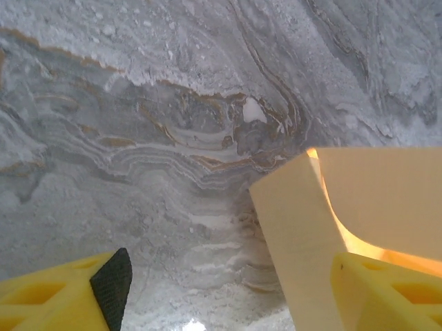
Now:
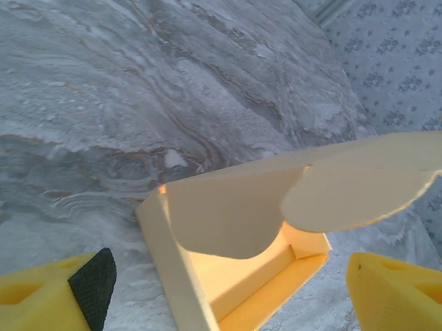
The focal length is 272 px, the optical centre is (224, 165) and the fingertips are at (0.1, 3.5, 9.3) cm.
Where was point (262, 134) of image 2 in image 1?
[347, 93]
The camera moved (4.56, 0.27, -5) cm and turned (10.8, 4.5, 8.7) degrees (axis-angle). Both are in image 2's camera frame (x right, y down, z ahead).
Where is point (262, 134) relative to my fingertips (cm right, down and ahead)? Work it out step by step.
Match in image 1: (347, 93)
Lens distortion: small
Without the rotation = (347, 93) rotated by (-10.8, -4.5, -8.7) degrees = (311, 132)
Disparity in x = 311 - 262 = 49 px
Pixels from centre = 311 - 224 = 87 px
Depth = (focal length · move right - pixels from centre · move ahead) / disparity = (272 · 4.56 - 87 · (-5)) / 49 = (1240.32 - (-435)) / 49 = 1675.32 / 49 = 34.2 cm
Right of the camera = (x - centre x) · depth / focal length = (262 - 224) · 34.2 / 272 = 4.8 cm
Down from the camera = (y - centre y) · depth / focal length = (134 - 165) · 34.2 / 272 = -3.9 cm
From the fingertips = (right, down, depth) - fingertips = (4.8, -3.9, 34.2) - (0.1, 3.5, 9.3) = (4.7, -7.4, 24.9) cm
Is that point where the fingertips would close? no
